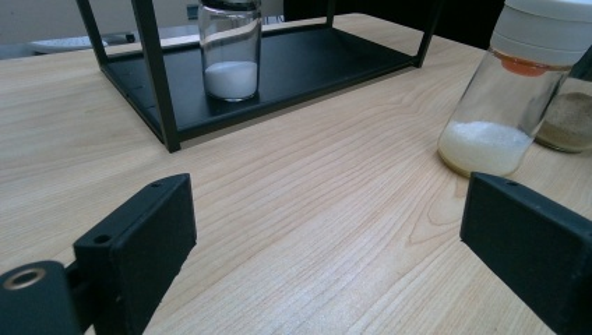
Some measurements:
Question: What's farther from the viewpoint: point (112, 66) or point (124, 94)?
Answer: point (112, 66)

Question: What's farther from the viewpoint: point (191, 115) or point (23, 16)?
Answer: point (23, 16)

Question: What's farther from the viewpoint: point (412, 147) or point (499, 264)?
Answer: point (412, 147)

Question: How far from the camera would you say point (151, 286) is, in meters?
Answer: 0.072

Question: Estimate the real-world distance between point (412, 147) and point (23, 16). Give it in meters.
Answer: 1.522

Question: Determine the distance from point (151, 286) to point (124, 94). Give it in meters.
Answer: 0.311

